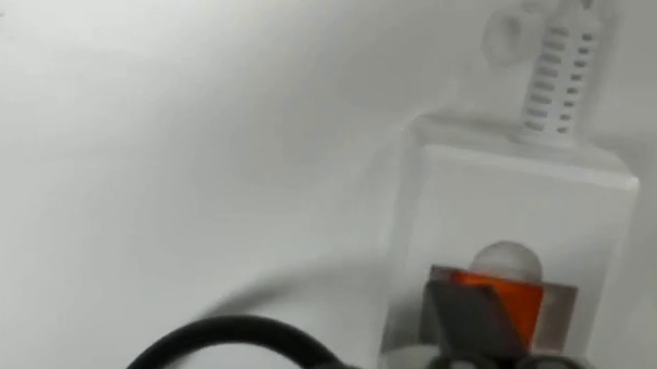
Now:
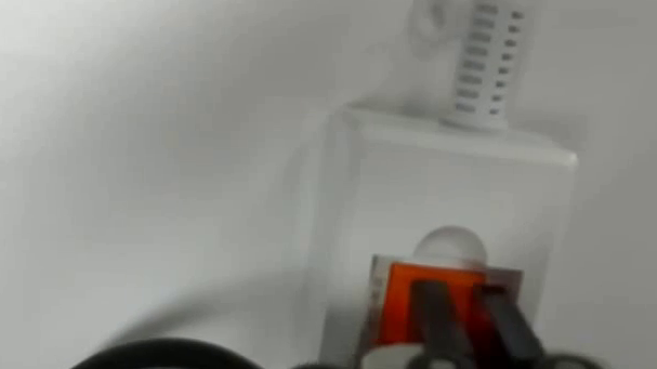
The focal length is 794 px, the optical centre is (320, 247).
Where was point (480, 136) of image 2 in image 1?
[542, 157]
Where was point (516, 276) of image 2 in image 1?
[571, 292]
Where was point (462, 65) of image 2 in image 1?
[533, 85]
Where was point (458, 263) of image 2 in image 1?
[516, 275]
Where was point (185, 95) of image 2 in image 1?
[270, 93]
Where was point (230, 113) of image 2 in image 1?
[310, 112]
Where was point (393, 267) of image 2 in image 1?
[453, 275]
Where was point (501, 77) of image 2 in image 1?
[570, 97]
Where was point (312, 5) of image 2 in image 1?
[396, 17]
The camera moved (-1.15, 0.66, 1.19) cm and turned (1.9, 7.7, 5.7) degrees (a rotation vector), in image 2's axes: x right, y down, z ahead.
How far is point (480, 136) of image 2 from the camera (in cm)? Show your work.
Same point in image 1: (542, 157)
Lens distortion: small
Without the rotation = (542, 157) rotated by (-1.9, -7.7, -5.7) degrees = (422, 170)
Disparity in x = 422 - 480 = -58 px
Pixels from centre = 422 - 320 = 102 px
Depth = (focal length * move right - pixels from centre * move ahead) / disparity = (794 * (-1.15) - 102 * 1.19) / (-58) = (-913.1 - 121.38) / (-58) = -1034.48 / (-58) = 17.8 cm
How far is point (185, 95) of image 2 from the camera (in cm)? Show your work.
Same point in image 1: (270, 93)
Lens distortion: small
Without the rotation = (270, 93) rotated by (-1.9, -7.7, -5.7) degrees = (148, 129)
Disparity in x = 148 - 185 = -37 px
Pixels from centre = 148 - 320 = -172 px
Depth = (focal length * move right - pixels from centre * move ahead) / disparity = (794 * (-1.15) - (-172) * 1.19) / (-37) = (-913.1 - (-204.68)) / (-37) = -708.42 / (-37) = 19.1 cm
